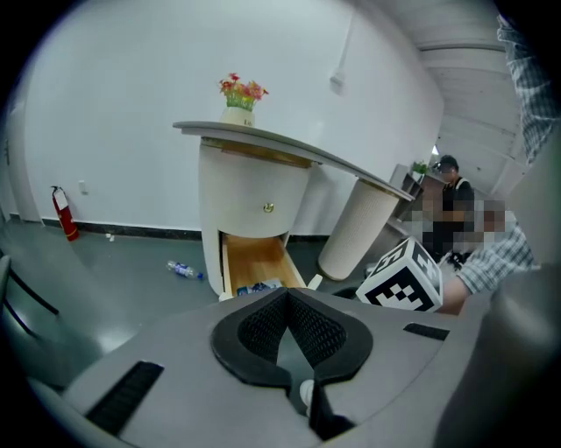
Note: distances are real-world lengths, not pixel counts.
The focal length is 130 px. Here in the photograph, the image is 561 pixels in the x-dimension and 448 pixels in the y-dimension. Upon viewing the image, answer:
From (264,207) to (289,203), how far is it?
79 mm

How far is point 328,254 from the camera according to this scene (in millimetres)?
911

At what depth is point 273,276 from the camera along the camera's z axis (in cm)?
47.6

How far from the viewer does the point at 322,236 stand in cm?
127.7

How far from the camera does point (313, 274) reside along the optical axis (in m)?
0.944

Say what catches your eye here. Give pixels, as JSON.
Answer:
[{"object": "water bottle", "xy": [184, 270]}]

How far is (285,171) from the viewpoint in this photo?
30.7 cm

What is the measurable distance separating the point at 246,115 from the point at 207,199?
29.3cm

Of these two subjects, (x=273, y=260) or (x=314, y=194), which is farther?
(x=314, y=194)

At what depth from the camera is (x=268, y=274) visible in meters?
0.482

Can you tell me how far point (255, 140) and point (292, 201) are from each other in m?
0.205

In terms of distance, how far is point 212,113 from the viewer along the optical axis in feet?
1.755

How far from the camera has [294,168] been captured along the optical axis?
0.319 metres

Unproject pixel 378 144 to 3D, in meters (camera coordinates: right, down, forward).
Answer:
(0.810, -0.668, 0.886)

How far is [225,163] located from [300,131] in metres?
0.655

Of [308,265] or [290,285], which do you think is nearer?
[290,285]

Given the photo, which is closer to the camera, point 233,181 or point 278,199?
point 233,181

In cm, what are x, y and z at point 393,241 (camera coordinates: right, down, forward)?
(110.6, 18.9, 109.9)
